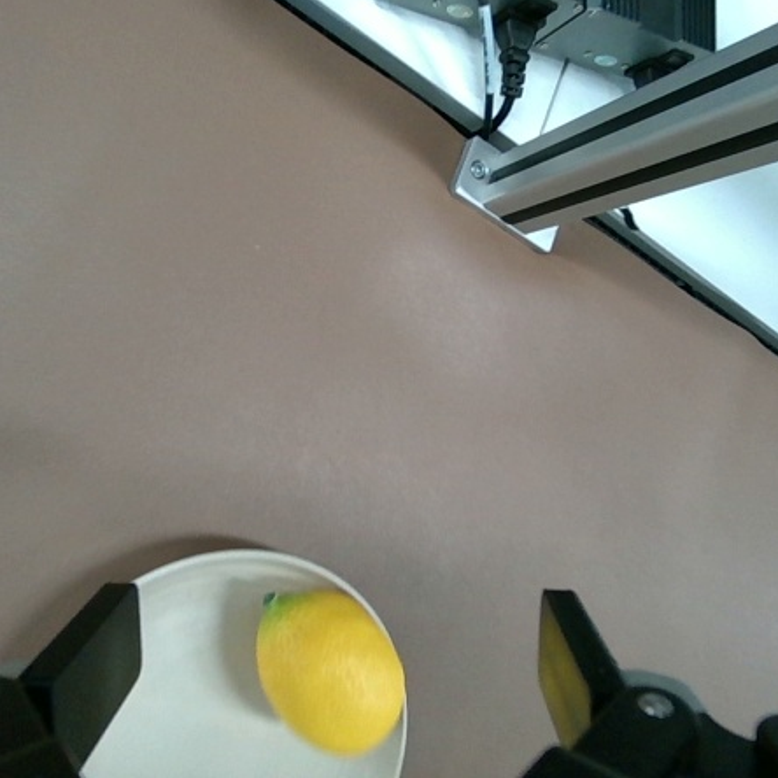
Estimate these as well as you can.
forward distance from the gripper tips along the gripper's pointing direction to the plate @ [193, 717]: 15.1 cm
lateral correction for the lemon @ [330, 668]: left
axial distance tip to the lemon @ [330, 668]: 13.4 cm
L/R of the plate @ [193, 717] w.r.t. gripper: left
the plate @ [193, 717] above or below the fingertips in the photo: below
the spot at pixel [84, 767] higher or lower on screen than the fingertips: lower
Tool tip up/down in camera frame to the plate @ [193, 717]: down
